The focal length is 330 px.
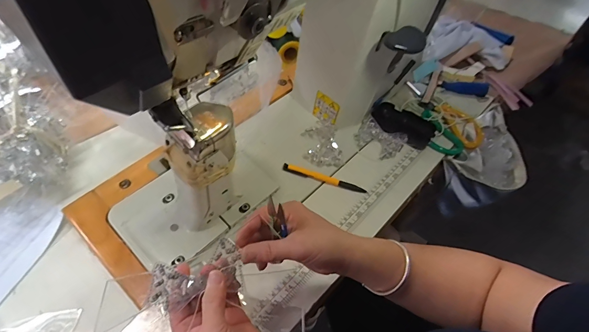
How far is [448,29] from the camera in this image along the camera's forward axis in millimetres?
714

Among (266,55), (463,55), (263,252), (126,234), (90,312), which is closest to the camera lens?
(263,252)

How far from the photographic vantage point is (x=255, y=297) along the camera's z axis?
41.5cm

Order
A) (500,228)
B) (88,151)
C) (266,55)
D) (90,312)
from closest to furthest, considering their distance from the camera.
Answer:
(90,312) < (88,151) < (266,55) < (500,228)

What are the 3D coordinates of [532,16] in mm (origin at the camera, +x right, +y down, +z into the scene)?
(817, -514, 1135)

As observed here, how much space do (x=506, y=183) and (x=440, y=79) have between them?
0.247 m

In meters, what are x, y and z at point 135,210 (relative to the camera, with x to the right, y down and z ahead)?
(-0.221, 0.062, 0.460)

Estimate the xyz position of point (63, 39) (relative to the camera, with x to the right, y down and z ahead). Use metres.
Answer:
(-0.113, -0.062, 0.162)

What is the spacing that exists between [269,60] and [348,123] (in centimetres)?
20.5

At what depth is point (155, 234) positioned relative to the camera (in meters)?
0.446

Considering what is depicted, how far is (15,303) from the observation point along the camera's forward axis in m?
0.406

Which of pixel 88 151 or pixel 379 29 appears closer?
pixel 379 29

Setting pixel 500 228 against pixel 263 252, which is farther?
pixel 500 228

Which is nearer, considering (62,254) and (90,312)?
(90,312)

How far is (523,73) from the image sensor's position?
2.536 feet

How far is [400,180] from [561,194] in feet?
3.281

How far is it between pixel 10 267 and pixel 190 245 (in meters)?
0.238

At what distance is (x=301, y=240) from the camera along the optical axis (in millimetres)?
320

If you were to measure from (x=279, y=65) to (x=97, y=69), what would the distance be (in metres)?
0.500

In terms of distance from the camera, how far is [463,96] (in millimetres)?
660

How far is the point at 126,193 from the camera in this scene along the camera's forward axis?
0.480 metres

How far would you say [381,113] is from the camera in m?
0.618

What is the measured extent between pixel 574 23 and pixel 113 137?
171.7 centimetres
